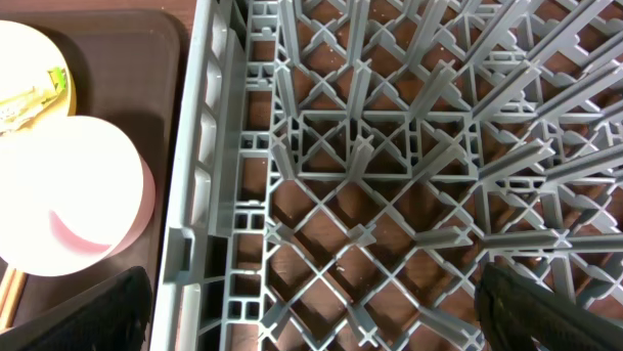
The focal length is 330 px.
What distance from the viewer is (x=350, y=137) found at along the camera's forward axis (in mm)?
287

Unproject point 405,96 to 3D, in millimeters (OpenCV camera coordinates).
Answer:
(85, -71, 301)

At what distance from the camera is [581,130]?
283 mm

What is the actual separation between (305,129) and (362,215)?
8.7cm

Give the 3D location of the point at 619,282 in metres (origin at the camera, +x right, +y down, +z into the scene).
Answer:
(0.220, 0.077, 0.239)

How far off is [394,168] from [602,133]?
0.174 metres

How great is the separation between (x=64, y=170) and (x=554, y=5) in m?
0.473

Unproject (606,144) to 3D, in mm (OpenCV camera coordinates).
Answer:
(241, -25, 272)

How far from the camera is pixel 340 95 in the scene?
0.302m

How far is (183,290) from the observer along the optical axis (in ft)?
0.615

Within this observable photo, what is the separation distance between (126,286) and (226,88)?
19.2cm

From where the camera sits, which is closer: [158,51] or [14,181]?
[14,181]

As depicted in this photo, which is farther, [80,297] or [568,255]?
[568,255]

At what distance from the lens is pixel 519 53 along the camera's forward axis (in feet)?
0.967

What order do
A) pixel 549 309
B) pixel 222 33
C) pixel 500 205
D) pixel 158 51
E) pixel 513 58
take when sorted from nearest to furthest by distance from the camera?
1. pixel 549 309
2. pixel 222 33
3. pixel 500 205
4. pixel 513 58
5. pixel 158 51

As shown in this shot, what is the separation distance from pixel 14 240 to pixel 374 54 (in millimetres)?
331

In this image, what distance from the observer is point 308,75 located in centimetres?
29.8

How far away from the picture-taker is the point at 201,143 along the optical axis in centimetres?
22.7

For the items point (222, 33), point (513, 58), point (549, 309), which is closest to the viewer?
point (549, 309)

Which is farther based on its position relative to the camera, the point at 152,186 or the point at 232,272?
the point at 152,186

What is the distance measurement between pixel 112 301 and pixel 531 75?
249 millimetres

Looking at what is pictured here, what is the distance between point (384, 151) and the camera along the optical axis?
28.6 cm

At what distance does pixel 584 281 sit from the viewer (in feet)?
0.841
